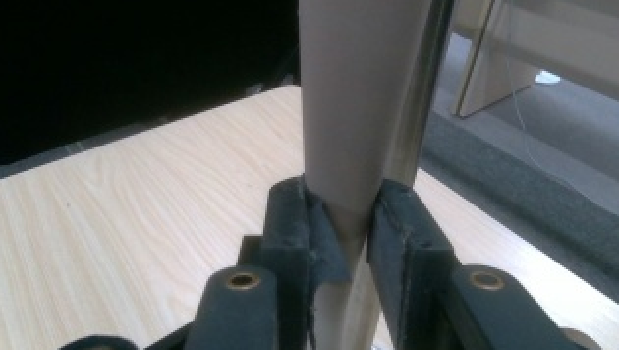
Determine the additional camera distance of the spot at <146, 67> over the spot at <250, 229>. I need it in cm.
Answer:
21.3 centimetres
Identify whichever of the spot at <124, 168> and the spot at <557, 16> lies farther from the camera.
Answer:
The spot at <557, 16>
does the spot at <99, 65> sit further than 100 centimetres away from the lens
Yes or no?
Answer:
No
